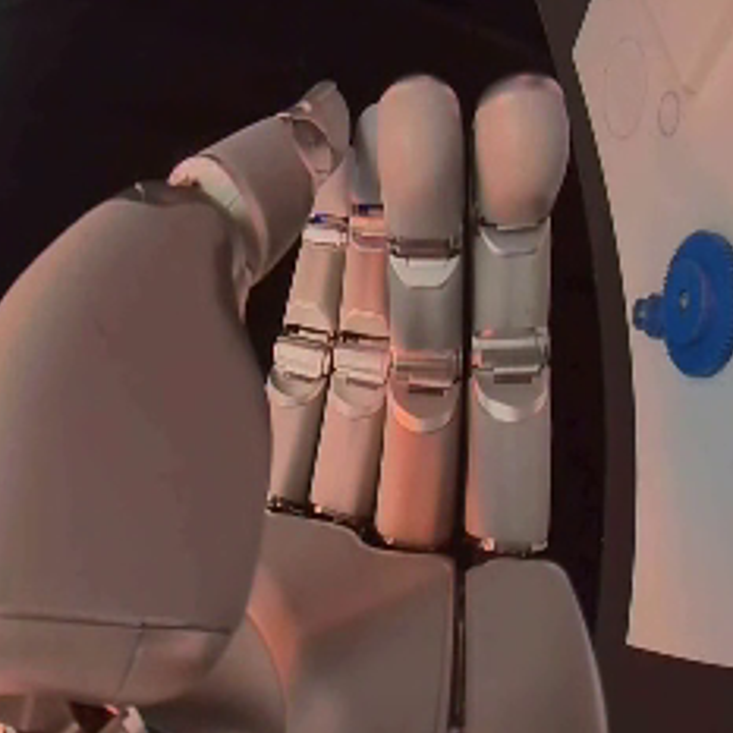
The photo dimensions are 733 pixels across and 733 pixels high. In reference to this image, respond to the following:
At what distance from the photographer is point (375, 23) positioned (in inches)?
23.86

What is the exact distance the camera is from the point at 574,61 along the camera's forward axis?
14.01 inches

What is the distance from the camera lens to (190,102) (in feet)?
2.01

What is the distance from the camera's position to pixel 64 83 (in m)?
0.67

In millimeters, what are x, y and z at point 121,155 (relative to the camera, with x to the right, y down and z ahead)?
(-416, -289, 607)

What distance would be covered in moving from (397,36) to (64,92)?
709 mm

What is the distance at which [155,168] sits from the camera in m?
0.60

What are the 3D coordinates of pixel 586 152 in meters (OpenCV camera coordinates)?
(0.206, -0.138, 0.348)

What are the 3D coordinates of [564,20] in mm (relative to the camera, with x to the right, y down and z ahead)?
(224, -261, 367)

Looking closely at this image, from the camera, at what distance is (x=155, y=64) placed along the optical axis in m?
0.65

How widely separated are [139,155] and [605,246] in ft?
2.20

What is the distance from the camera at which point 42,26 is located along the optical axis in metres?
0.74

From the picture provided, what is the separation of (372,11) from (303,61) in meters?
0.14

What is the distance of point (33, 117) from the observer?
661 mm

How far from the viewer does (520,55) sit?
0.57 m
